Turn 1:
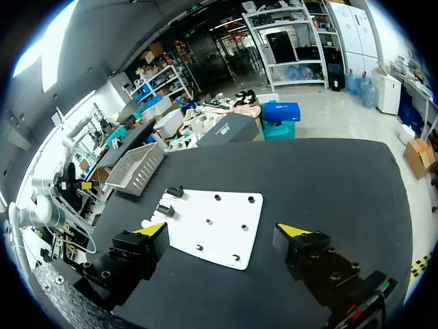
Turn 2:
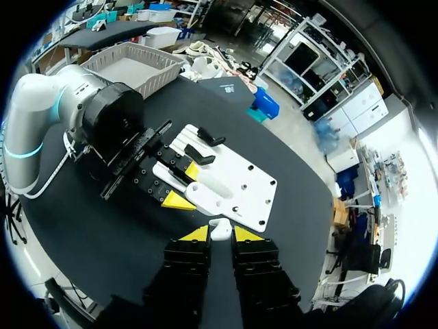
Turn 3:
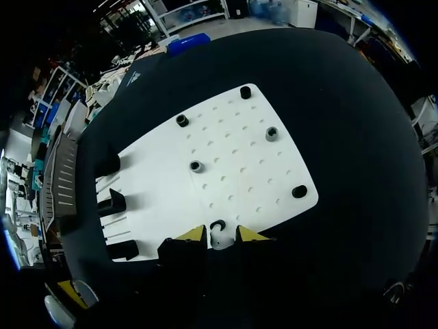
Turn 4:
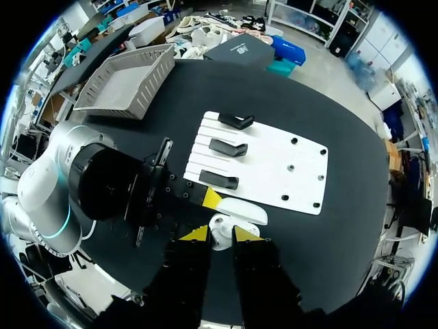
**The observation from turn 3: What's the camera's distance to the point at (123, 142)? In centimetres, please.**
19.5 centimeters

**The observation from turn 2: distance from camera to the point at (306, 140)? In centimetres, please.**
215.5 centimeters

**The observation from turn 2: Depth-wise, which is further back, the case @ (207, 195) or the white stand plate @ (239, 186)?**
the white stand plate

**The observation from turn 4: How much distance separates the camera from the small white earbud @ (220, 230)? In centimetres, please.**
11.7 centimeters

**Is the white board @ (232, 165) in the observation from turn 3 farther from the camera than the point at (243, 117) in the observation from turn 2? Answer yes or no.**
no

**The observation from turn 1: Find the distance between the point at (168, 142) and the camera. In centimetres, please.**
175.8 centimeters

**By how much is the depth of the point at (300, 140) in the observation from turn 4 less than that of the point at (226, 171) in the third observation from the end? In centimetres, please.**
6.8 centimeters

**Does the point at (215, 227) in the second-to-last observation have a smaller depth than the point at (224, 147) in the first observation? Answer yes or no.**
yes

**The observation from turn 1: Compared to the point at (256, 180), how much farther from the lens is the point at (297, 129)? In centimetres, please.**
115.5 centimeters

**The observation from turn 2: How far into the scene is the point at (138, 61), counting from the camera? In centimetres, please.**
38.1 centimeters

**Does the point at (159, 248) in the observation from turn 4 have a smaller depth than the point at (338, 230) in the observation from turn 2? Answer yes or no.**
yes

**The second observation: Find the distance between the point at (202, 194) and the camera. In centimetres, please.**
16.1 centimeters

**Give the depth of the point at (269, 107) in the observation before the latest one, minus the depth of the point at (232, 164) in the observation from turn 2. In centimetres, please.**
-22.0 centimeters

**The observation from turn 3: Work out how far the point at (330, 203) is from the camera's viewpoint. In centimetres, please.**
11.7 centimeters

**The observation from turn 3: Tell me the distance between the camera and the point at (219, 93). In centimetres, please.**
17.0 centimeters

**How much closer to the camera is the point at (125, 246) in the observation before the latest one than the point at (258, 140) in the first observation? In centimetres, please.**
81.0 centimeters

